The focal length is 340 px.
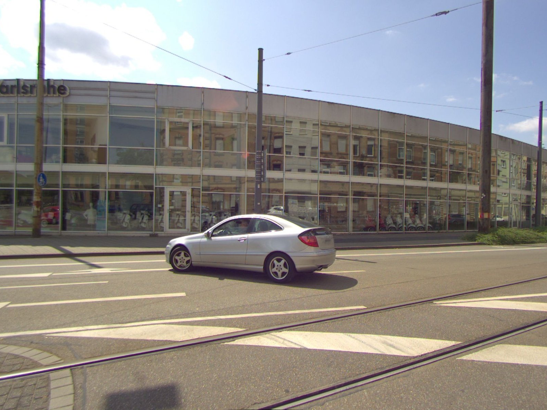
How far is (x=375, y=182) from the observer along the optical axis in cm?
1995

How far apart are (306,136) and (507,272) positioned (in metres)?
17.3

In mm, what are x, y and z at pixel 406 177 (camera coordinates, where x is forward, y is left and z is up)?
(21033, -8218, 1657)

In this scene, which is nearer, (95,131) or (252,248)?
(252,248)

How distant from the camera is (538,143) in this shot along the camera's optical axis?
96.6ft

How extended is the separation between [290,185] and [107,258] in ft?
41.6

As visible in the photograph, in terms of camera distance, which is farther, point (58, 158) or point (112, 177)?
point (112, 177)

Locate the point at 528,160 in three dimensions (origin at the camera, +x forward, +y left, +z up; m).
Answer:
(29.58, -22.07, 3.72)

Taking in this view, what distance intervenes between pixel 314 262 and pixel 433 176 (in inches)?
787

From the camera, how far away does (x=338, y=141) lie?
82.9 feet

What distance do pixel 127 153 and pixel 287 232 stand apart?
39.8 ft

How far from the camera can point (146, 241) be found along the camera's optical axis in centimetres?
1270

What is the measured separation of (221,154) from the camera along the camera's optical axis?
16.8m

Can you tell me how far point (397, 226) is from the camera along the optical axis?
20.8 metres

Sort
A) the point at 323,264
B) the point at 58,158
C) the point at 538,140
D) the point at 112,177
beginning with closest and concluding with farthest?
the point at 323,264
the point at 58,158
the point at 112,177
the point at 538,140

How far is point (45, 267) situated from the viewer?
25.5ft

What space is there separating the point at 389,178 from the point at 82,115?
1820 centimetres

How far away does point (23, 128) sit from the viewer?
21.5 meters

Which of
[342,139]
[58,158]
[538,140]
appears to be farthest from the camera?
[538,140]

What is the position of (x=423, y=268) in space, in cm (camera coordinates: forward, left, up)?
(819, -361, -146)

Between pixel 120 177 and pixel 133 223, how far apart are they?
2.41 m

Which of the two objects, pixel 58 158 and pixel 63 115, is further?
pixel 63 115

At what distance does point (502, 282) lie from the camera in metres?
6.85
